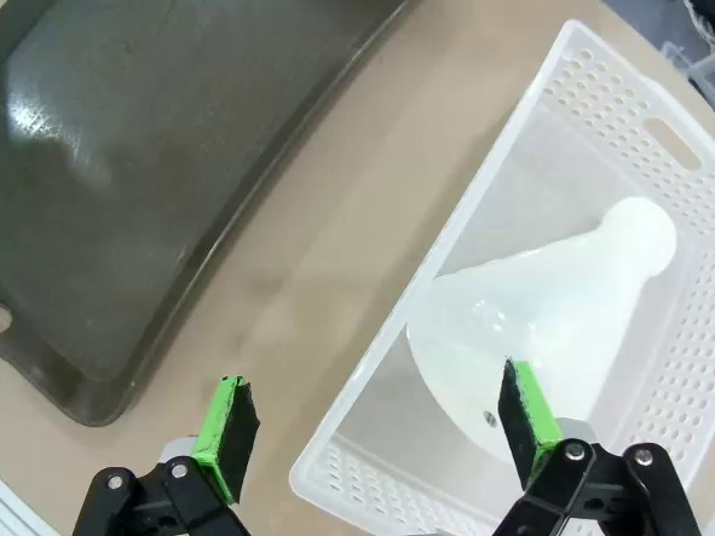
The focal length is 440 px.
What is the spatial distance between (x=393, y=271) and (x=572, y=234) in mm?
125

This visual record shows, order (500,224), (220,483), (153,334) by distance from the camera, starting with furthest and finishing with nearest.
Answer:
(500,224) > (153,334) > (220,483)

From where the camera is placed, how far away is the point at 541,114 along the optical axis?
10.73 inches

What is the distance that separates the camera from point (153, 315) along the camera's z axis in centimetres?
23.0

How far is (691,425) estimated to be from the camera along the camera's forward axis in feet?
0.67

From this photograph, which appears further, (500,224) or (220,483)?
(500,224)

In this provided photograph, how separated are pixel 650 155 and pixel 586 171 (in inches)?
2.07

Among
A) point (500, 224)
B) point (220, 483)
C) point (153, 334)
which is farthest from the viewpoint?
point (500, 224)

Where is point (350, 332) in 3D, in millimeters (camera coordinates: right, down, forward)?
(-4, 36, 242)

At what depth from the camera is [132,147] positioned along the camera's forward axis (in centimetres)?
23.7

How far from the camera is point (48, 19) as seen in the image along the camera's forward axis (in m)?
0.24

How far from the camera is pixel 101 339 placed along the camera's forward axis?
0.23m

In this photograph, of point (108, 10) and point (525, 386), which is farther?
point (108, 10)

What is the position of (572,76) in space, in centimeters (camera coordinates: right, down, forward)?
(14.2, -12.8, 24.8)

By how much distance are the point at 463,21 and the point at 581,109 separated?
0.342 ft

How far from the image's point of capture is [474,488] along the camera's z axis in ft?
0.79

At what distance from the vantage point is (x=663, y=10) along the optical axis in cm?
145.2

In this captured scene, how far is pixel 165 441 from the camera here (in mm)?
224

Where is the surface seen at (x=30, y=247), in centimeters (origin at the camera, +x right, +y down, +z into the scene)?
(-20.9, -1.5, 22.5)

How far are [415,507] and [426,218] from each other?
0.17 meters

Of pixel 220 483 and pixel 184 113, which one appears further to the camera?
pixel 184 113

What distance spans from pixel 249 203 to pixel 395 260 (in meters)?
0.09

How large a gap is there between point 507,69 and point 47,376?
0.36m
